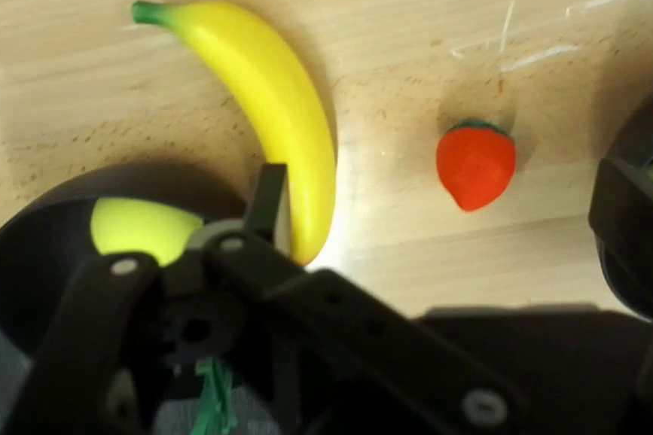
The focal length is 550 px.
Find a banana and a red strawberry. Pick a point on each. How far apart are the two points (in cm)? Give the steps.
Banana: pixel (239, 46), depth ≈ 26.2 cm
Red strawberry: pixel (474, 151), depth ≈ 28.7 cm
Offset across the image ≈ 12.6 cm
Depth offset = 28.7 - 26.2 = 2.5 cm
Straight-line distance = √(offset across the image² + depth offset²) = √(12.6² + 2.5²) = 12.8 cm
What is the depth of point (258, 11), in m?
0.285
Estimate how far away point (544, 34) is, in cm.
28.6
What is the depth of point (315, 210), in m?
0.298
